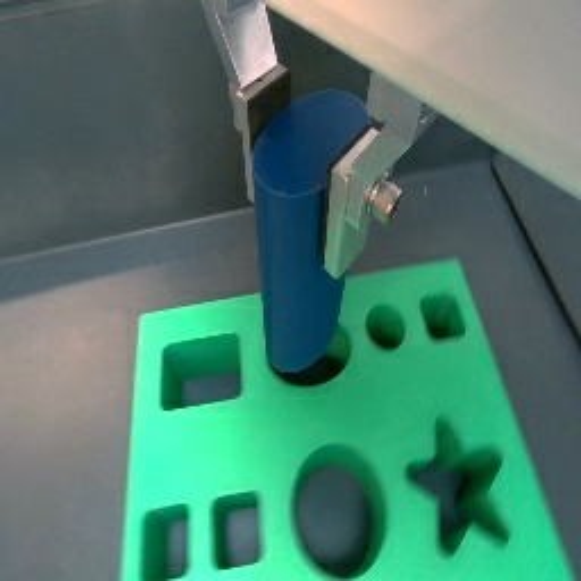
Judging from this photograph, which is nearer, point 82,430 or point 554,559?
point 554,559

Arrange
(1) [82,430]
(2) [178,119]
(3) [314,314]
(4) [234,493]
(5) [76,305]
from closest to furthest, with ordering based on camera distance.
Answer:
(3) [314,314] < (4) [234,493] < (1) [82,430] < (2) [178,119] < (5) [76,305]

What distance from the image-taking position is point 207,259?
32.3 centimetres

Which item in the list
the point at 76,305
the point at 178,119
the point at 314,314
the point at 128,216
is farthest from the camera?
the point at 128,216

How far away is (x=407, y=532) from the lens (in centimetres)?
18.8

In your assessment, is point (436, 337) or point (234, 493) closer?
point (234, 493)

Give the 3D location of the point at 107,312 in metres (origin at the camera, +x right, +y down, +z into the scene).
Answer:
(-0.152, 0.014, 0.304)

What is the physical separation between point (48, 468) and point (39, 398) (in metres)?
0.04

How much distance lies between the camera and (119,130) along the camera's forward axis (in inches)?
11.20

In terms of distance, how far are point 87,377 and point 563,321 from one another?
38.8 cm

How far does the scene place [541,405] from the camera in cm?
26.1

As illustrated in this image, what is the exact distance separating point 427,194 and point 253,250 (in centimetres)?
17.5

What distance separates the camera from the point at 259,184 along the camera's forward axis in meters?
0.12

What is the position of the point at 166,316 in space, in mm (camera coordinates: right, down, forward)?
(-81, 14, 245)

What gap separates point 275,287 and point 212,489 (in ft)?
0.34

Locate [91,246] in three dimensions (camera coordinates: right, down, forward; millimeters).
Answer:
(-182, -31, 334)

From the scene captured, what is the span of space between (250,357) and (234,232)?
129 millimetres

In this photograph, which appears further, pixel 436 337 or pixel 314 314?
pixel 436 337

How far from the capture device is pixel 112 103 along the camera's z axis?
0.27m

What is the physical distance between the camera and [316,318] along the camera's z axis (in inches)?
6.54

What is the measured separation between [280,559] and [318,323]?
9.7cm

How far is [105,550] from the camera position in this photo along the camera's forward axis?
0.763ft

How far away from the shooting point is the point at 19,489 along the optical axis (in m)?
0.25
